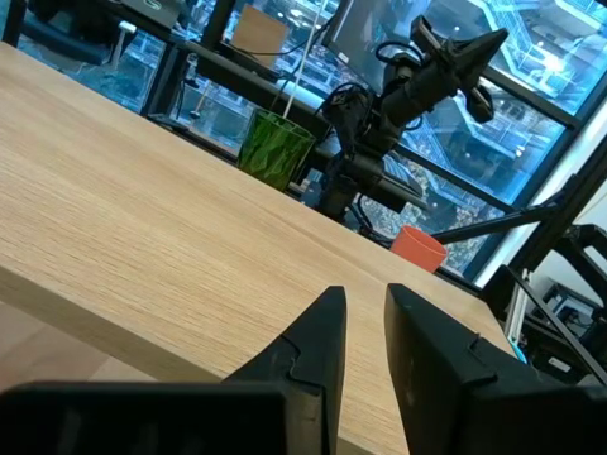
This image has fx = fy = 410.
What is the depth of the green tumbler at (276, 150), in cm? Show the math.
Real size: about 8.9 cm
Opposite edges: (247, 135), (300, 164)
Apparent size = sqrt((300 - 247)^2 + (164 - 135)^2) = 60 px
Distance from the camera = focal length * real size / apparent size = 410 * 8.9 / 60 = 60.8 cm
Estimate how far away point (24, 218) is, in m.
0.137
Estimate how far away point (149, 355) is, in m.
0.119
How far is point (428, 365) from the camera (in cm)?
6.9
